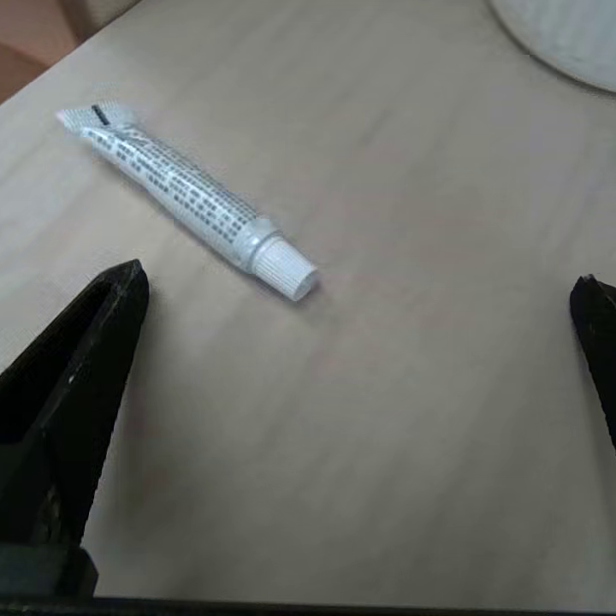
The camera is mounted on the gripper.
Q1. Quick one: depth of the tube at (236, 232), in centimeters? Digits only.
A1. 13.8

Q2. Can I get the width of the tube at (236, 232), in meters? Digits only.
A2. 0.014

